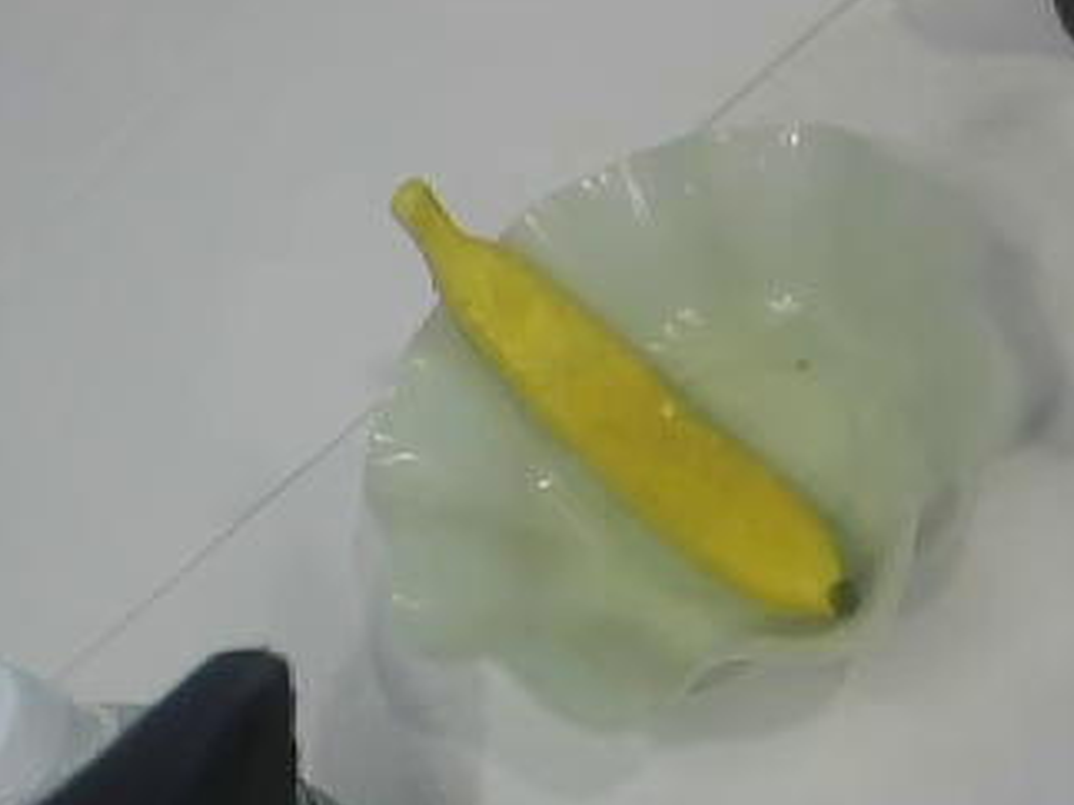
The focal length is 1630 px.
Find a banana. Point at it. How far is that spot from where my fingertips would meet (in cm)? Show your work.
Where the fingertips would meet: pixel (693, 765), depth: about 12.0 cm
Banana: pixel (676, 470), depth: about 51.8 cm
Forward = object depth - fingertip depth = 51.8 - 12.0 = 39.8 cm
Right of the fingertips: about 0.2 cm
Down from the fingertips: about 1.1 cm
Distance = sqrt(forward^2 + right^2 + down^2) = sqrt(39.8^2 + 0.2^2 + 1.1^2) = 39.8 cm
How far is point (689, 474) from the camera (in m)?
0.514
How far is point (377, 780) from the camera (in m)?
0.536
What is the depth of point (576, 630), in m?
0.522
